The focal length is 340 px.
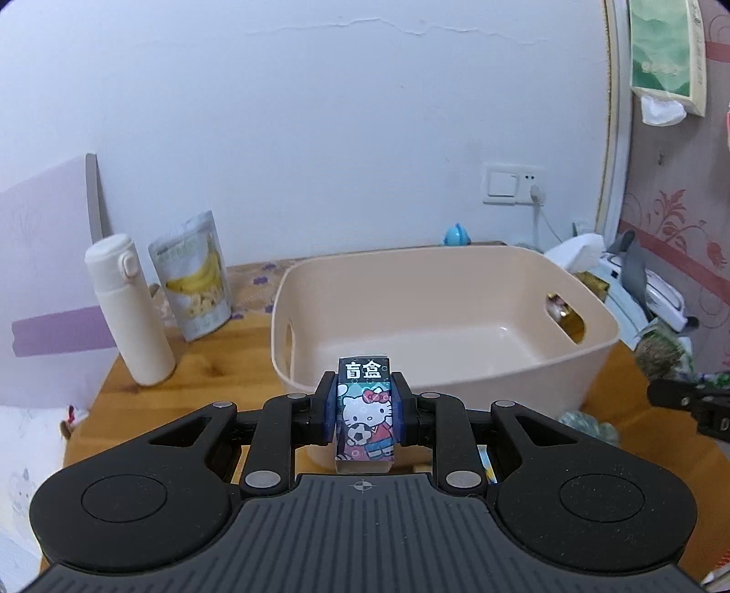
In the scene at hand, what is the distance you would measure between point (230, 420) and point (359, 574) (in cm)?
6.1

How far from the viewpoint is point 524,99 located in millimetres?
581

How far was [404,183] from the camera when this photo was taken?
63.8 cm

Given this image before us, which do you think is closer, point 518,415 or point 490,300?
point 518,415

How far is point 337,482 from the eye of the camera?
0.061 meters

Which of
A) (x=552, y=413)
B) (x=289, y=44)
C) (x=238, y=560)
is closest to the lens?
(x=238, y=560)

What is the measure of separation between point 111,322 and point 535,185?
823 mm

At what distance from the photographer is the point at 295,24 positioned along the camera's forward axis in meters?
0.446

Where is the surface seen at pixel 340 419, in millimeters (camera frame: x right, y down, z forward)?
(-9, 48, 130)

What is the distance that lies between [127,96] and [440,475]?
71.9cm

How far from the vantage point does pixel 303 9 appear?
1.417 ft

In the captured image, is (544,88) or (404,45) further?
(544,88)

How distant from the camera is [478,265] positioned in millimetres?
397

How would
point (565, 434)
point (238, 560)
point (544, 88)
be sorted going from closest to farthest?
point (238, 560) < point (565, 434) < point (544, 88)

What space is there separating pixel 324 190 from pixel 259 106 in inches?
8.00

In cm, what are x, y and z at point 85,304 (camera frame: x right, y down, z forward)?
(-54.9, 1.1, 50.8)

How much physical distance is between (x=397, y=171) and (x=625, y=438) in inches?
22.74

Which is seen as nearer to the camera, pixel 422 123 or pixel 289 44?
pixel 289 44

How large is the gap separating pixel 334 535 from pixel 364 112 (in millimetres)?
635

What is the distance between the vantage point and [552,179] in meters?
0.688

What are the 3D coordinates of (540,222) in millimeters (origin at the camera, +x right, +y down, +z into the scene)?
(434, -189, 741)

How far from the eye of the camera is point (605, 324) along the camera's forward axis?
0.845ft

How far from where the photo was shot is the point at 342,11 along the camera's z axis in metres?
0.446
